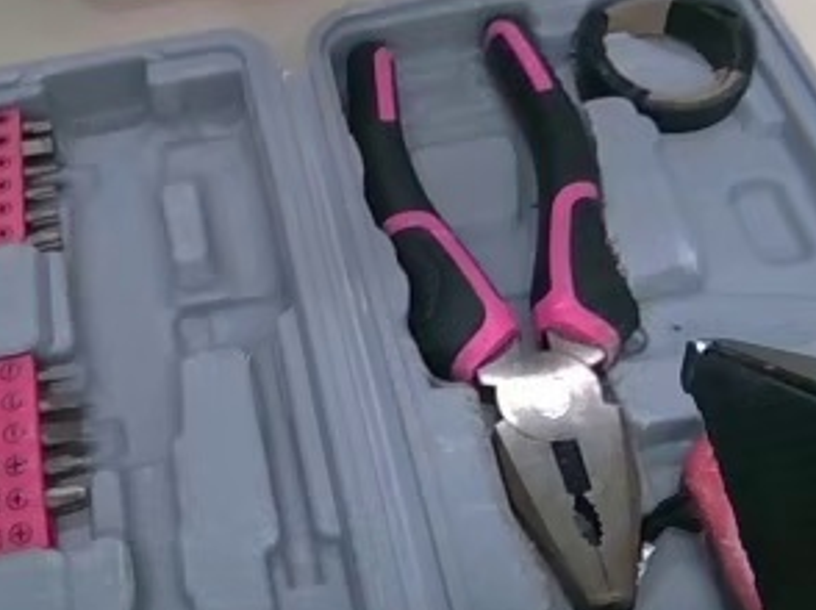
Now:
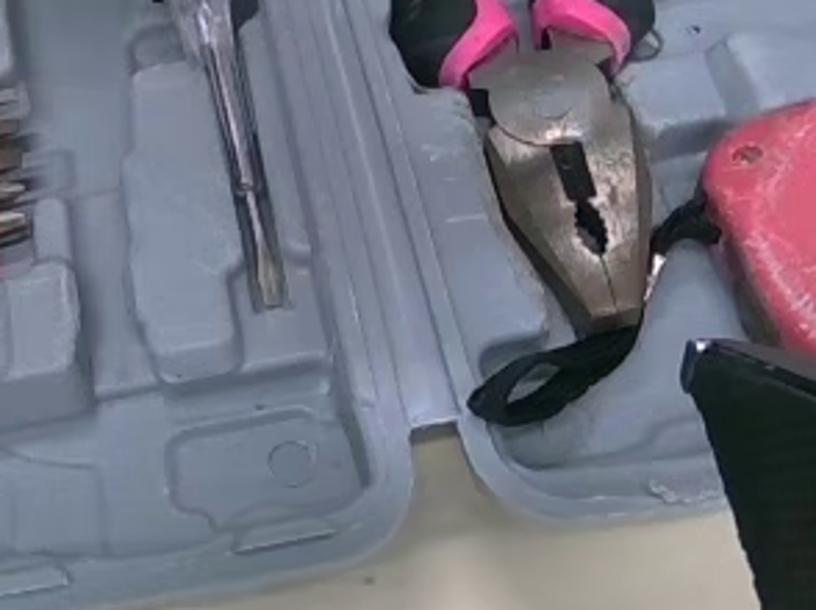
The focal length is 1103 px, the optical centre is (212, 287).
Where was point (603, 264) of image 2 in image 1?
[599, 556]
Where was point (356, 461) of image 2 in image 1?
out of view
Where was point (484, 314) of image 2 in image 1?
[494, 600]
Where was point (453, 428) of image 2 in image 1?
out of view
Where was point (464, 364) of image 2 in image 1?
out of view
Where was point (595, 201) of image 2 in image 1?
[590, 494]
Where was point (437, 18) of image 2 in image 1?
[450, 315]
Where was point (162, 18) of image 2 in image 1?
[205, 300]
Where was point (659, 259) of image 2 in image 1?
[648, 547]
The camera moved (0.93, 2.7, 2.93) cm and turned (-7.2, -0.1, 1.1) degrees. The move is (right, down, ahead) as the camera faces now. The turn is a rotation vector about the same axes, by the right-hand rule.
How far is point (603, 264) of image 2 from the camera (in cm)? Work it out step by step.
Same point in image 1: (599, 556)
Lens distortion: small
Corrected for the turn = (599, 556) rotated by (7.2, 0.1, -1.1) degrees = (596, 406)
Parallax in y = 406 - 264 = 142 px
Pixels from centre = 406 - 287 = 119 px
Depth = (focal length * move down - pixels from centre * move ahead) / parallax = (1103 * 2.7 - 119 * 2.93) / 142 = (2978.1 - 348.67) / 142 = 2629.43 / 142 = 18.5 cm
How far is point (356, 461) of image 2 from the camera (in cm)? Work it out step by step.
Same point in image 1: out of view, so can't triangulate
Depth: about 18.1 cm
